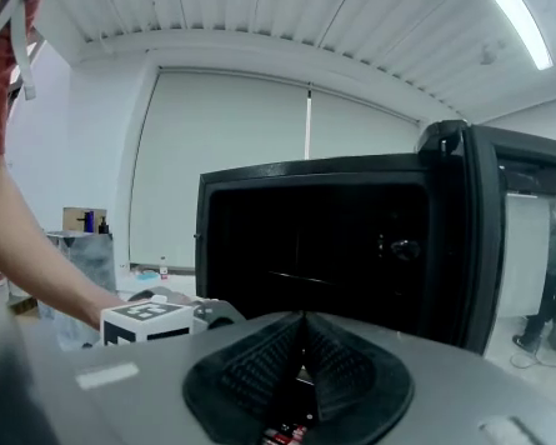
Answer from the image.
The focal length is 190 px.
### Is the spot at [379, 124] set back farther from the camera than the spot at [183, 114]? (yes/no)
yes

